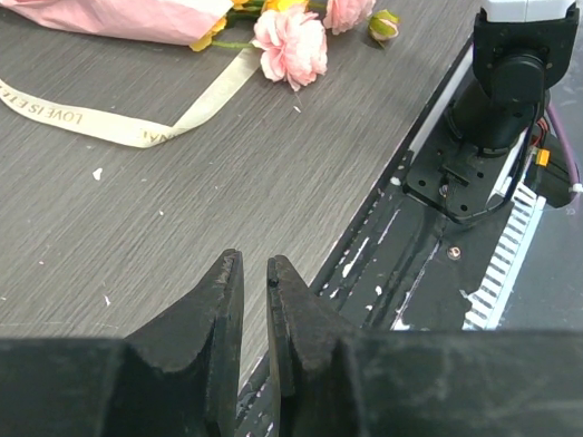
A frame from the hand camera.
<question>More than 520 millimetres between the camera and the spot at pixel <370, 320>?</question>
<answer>no</answer>
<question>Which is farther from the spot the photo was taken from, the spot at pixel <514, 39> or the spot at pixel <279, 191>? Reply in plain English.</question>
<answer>Out of the spot at pixel <514, 39> and the spot at pixel <279, 191>, the one further from the camera is the spot at pixel <279, 191>.</answer>
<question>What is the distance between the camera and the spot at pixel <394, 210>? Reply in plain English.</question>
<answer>The spot at pixel <394, 210> is at a depth of 412 millimetres.</answer>
